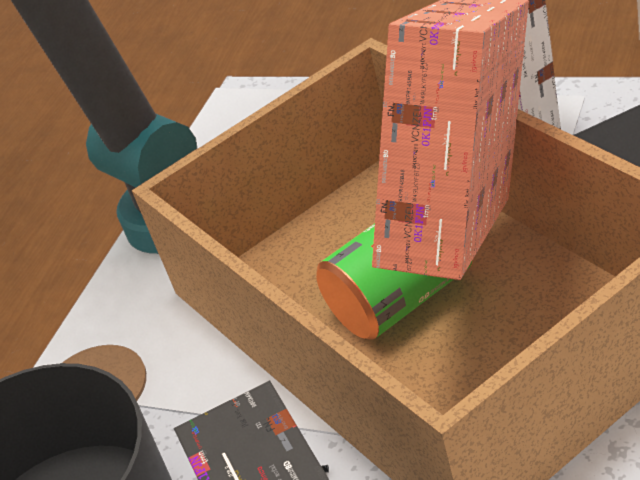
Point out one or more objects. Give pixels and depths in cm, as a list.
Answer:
- box (447, 133): 75.6 cm

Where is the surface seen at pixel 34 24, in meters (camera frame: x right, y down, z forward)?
(-0.224, -0.169, 0.960)

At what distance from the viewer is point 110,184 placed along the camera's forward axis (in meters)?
2.289

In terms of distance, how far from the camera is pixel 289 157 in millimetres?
1077

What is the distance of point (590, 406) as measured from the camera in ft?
2.742

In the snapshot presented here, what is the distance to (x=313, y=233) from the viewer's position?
109.1cm

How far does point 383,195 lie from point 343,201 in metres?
0.336

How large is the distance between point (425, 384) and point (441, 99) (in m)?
0.265

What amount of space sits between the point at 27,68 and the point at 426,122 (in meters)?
2.078

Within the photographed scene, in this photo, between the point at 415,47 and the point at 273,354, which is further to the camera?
the point at 273,354

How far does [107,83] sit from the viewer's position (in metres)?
1.009

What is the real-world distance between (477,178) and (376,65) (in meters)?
0.323

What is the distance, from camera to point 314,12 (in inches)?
101.81

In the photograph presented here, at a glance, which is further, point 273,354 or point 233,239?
point 233,239

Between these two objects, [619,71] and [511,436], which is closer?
[511,436]

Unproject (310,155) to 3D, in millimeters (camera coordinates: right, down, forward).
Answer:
(-8, -76, 1091)

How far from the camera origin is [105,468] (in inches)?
37.07

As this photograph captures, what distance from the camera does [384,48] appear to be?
3.516 ft
